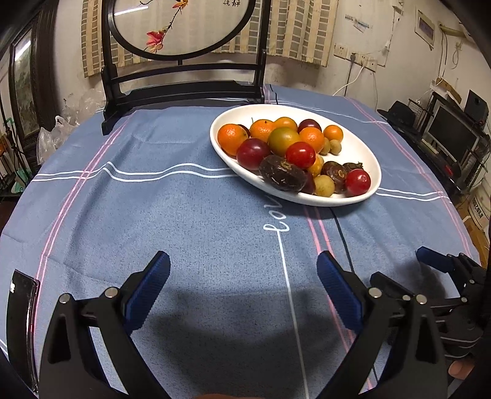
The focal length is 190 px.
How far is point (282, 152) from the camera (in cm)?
19.8
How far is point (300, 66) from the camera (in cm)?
84.4
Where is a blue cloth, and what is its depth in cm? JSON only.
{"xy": [242, 319], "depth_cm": 12.3}
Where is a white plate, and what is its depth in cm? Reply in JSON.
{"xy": [355, 151], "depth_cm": 27.3}
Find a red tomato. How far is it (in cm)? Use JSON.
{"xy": [300, 154], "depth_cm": 16.6}
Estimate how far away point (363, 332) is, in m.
0.04
